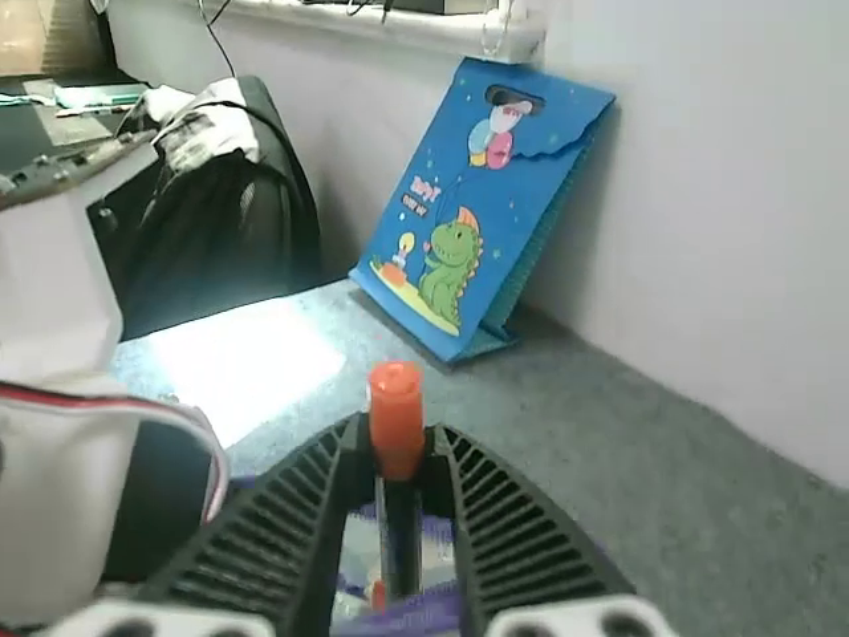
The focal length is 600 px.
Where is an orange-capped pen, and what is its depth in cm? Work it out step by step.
Pixel: (394, 422)
Endpoints: (369, 421), (422, 419)
Size in pixels = √((422 - 369)² + (421 - 419)²) = 53 px
Physical size ≈ 1.1 cm
Depth = focal length · physical size / size in pixels = 600 · 1.1 / 53 = 12.5 cm
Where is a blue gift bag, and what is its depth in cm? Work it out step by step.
Pixel: (484, 211)
Endpoints: (416, 339), (531, 69)
Size in pixels = √((531 - 416)² + (339 - 69)²) = 293 px
Physical size ≈ 26.7 cm
Depth = focal length · physical size / size in pixels = 600 · 26.7 / 293 = 54.7 cm
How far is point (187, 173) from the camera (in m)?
0.730
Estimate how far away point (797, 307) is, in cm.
41.7
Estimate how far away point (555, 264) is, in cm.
59.1
